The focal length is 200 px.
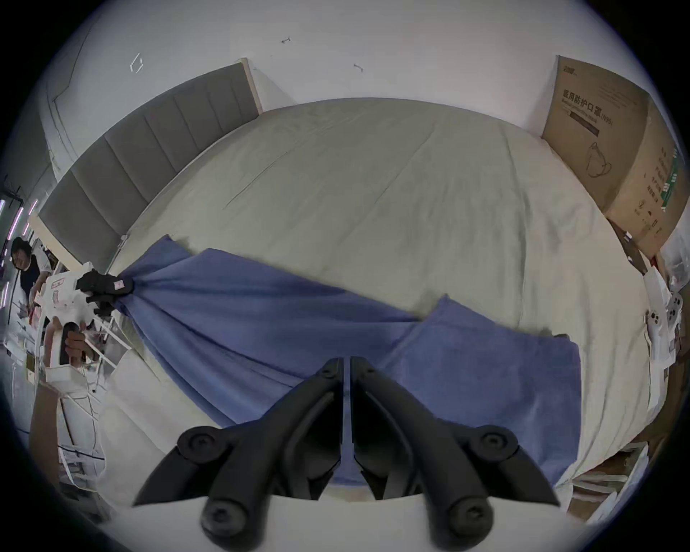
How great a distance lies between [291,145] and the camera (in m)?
0.438

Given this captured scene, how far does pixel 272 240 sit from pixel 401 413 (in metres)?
0.253

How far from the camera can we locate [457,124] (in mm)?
460

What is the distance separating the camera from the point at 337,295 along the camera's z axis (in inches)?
7.91

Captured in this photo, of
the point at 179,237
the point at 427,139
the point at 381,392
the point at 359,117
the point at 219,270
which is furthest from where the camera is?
the point at 359,117

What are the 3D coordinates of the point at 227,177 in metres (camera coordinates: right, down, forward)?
(-0.285, -0.240, 0.405)

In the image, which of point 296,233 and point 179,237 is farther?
point 179,237

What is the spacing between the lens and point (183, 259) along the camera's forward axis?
259 millimetres

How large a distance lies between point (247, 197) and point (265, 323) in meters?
0.256

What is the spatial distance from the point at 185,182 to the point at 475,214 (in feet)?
2.487

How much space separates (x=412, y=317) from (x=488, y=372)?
9.2 cm

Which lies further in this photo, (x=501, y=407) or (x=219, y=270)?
(x=219, y=270)

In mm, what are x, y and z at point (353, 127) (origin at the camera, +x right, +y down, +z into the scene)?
(23, -409, 464)

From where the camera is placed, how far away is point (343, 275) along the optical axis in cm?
21.9

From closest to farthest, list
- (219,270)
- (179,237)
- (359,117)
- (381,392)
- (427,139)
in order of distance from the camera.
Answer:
(381,392), (219,270), (179,237), (427,139), (359,117)

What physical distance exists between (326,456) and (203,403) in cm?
17.8

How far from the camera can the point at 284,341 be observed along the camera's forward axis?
0.616 ft

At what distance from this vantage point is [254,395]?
160mm

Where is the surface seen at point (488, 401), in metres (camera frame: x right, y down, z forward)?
(0.126, 0.109, 0.127)

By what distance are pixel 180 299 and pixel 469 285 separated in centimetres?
36.5

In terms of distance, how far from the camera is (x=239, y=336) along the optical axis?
193 mm

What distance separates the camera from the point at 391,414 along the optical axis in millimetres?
62

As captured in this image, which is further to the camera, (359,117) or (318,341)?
(359,117)
